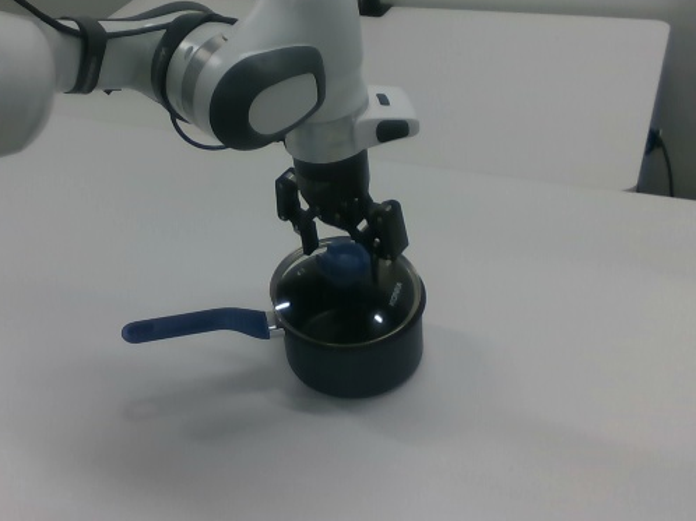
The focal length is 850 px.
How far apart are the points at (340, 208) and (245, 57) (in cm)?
23.6
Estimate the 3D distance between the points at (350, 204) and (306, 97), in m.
0.17
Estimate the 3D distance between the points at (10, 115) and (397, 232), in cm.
42.6
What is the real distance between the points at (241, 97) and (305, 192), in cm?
18.7
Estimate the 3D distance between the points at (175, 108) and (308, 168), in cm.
14.8
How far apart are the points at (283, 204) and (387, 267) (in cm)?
13.1
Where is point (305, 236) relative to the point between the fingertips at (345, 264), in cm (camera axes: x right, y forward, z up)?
-4.4, 0.2, 3.1
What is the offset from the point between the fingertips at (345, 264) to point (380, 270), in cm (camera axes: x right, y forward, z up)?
3.1, -4.4, -0.2
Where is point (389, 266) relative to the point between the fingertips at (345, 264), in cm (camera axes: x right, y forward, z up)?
4.0, -4.5, 0.3
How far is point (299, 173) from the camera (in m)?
0.83
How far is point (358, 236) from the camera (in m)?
0.86
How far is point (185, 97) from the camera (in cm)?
72.1
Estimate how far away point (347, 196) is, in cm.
83.1
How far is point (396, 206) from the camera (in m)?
0.84
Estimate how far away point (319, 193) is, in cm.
83.1
